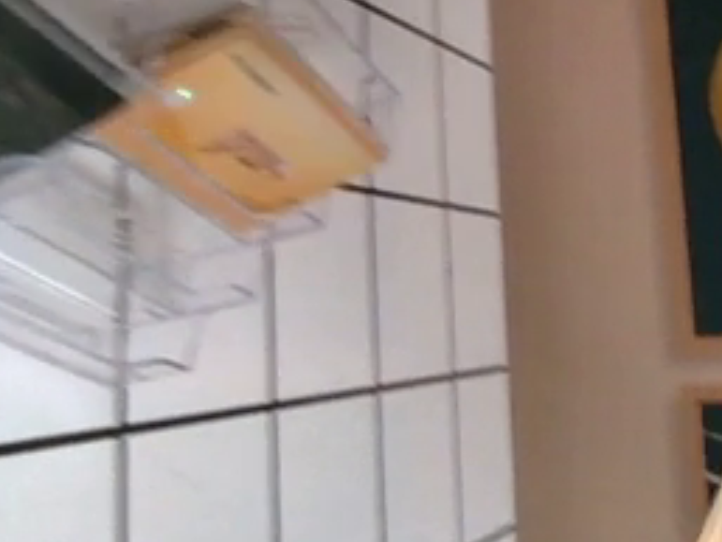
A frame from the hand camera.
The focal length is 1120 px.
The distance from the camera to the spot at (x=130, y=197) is 0.40 metres.
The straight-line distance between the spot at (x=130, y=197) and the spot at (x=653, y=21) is 0.49 metres.
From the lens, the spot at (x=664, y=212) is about 0.76 metres away.
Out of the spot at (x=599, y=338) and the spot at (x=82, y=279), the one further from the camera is the spot at (x=599, y=338).
